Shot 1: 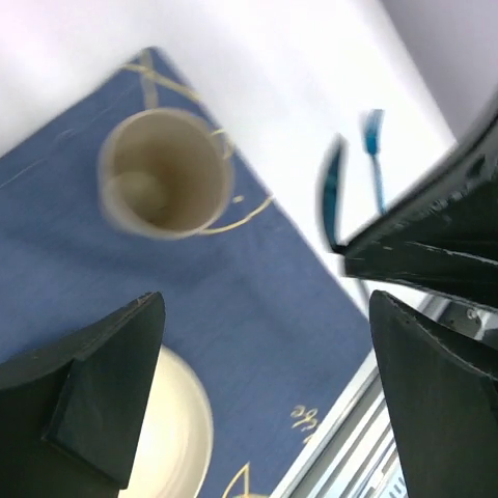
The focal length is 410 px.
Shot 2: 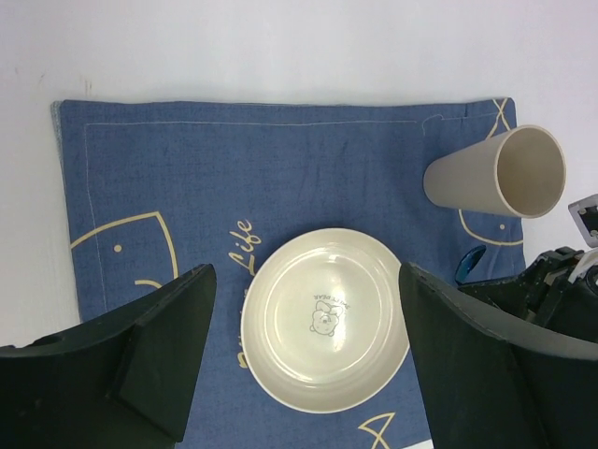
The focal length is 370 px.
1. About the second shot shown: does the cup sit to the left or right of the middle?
right
